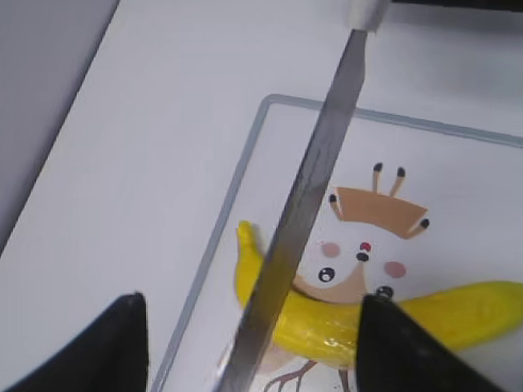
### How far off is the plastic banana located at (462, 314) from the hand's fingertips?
0.213 metres

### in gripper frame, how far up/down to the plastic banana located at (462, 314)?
0.093 metres down

